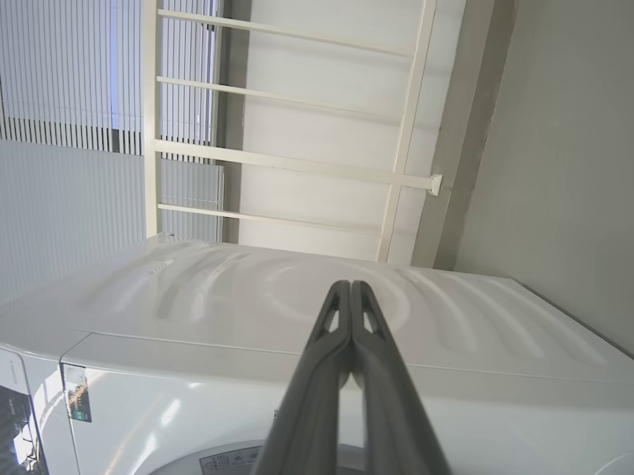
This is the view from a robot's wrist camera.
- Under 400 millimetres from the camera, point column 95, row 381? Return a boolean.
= True
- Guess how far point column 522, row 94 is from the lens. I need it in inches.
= 30.0
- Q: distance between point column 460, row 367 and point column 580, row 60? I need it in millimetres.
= 640
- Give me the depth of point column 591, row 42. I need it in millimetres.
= 553
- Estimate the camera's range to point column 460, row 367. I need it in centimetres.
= 35.6
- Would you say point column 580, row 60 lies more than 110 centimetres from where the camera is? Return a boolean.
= False
